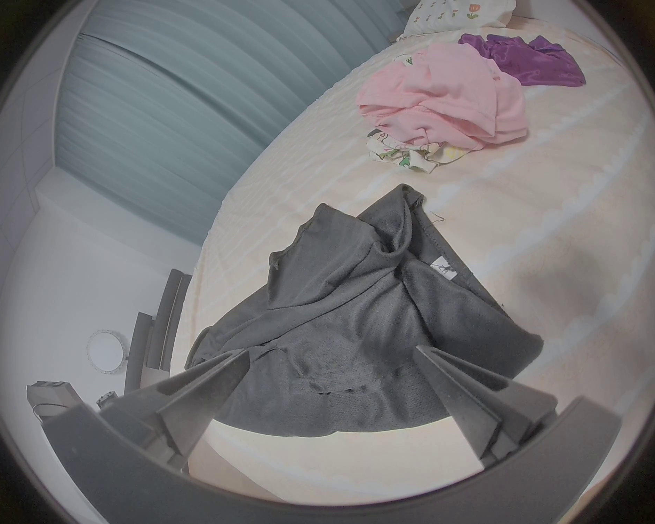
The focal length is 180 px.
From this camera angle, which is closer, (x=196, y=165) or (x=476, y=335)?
(x=476, y=335)

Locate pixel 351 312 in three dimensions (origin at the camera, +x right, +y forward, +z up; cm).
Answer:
(2.3, 16.5, -4.7)

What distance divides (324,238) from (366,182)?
0.097 metres

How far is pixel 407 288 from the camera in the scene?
0.460ft

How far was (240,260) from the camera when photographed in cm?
43.0

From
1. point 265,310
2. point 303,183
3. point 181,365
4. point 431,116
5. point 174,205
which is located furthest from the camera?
point 174,205

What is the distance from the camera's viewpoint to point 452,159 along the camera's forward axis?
5.99 inches

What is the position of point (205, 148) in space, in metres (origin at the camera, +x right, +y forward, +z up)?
(-1.056, 1.204, 0.976)

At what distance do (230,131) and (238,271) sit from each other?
139.9cm

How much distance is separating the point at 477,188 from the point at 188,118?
183.4cm

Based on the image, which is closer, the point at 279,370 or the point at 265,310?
the point at 279,370

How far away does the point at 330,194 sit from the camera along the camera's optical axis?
0.915ft

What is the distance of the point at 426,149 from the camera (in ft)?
0.494

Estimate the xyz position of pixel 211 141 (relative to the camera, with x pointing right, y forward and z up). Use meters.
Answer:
(-0.970, 1.163, 1.007)

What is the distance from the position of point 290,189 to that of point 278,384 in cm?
38.2

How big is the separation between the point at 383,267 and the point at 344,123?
1.339ft

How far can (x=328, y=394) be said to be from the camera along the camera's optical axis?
0.143 m

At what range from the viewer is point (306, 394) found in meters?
0.156

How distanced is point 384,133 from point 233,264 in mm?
457

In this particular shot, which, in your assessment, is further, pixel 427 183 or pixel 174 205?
pixel 174 205

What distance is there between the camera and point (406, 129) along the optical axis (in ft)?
0.542

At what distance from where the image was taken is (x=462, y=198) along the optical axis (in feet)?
0.445

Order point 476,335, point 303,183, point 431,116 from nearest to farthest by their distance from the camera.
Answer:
point 476,335 → point 431,116 → point 303,183
